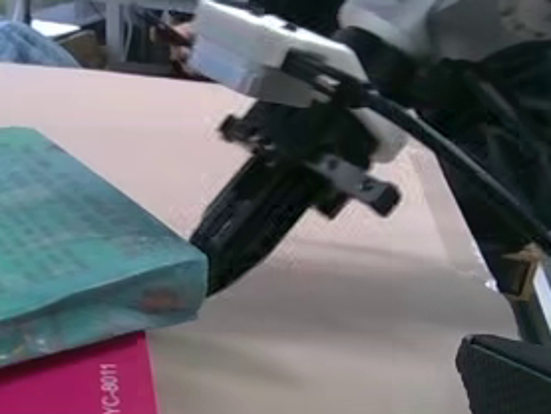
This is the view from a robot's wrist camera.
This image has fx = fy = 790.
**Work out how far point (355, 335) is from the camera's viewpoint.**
Point (355, 335) sits about 361 millimeters away.

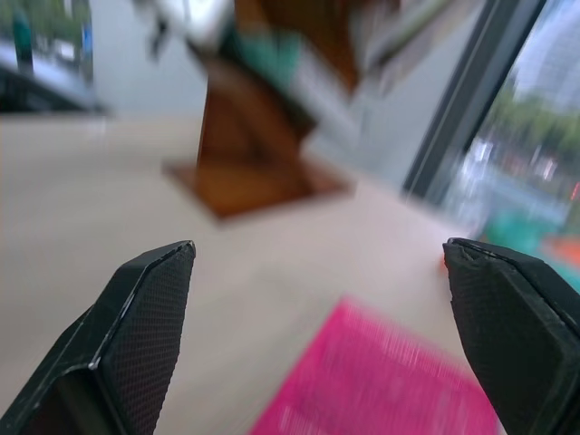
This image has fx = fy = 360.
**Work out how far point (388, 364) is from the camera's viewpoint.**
Point (388, 364) sits about 260 millimeters away.

